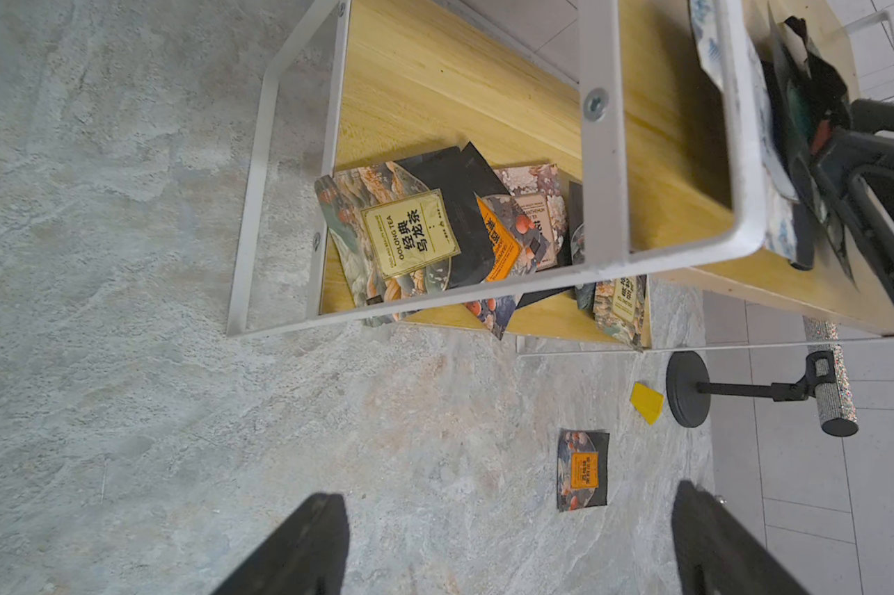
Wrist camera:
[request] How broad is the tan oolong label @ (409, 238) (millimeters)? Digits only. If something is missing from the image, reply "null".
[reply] 44
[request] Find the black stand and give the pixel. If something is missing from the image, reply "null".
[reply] (687, 390)
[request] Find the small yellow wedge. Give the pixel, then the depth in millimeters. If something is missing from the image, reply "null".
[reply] (648, 402), 645 millimetres
